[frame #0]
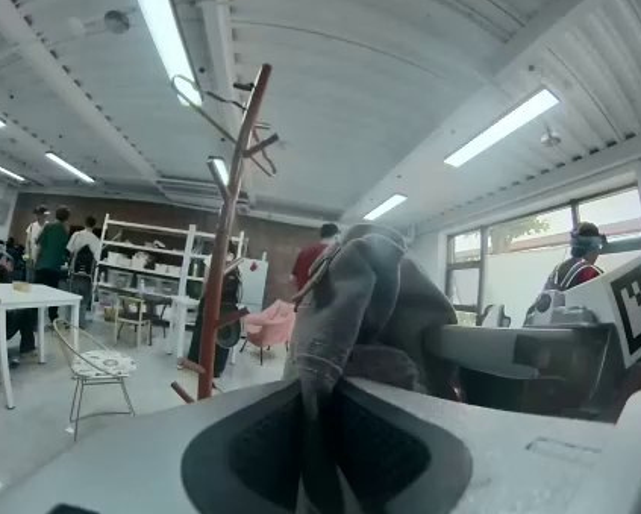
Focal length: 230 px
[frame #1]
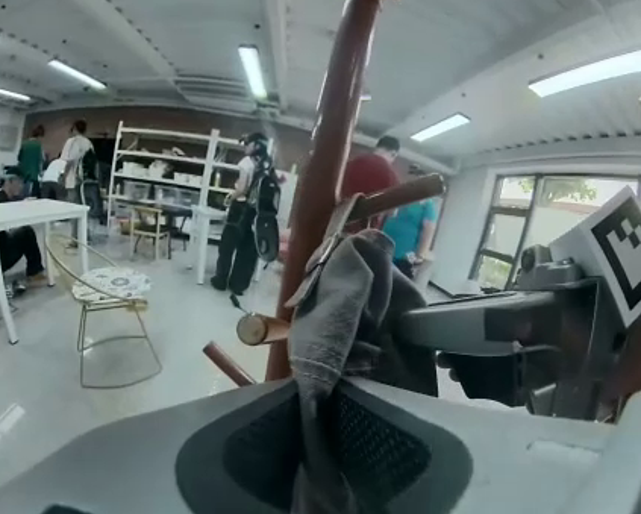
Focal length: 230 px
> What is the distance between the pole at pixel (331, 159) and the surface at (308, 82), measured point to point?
About 12.2 ft.
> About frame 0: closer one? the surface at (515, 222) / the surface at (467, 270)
The surface at (515, 222).
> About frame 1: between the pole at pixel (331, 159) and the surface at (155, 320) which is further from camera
The surface at (155, 320).
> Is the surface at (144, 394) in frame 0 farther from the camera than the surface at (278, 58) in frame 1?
No.
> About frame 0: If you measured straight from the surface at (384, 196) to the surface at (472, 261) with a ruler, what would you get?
About 6.7 ft.
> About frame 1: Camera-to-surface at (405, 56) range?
About 6.3 ft.
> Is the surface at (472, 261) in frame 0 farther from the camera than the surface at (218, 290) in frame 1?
Yes.
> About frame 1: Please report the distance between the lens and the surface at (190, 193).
About 11.7 ft.
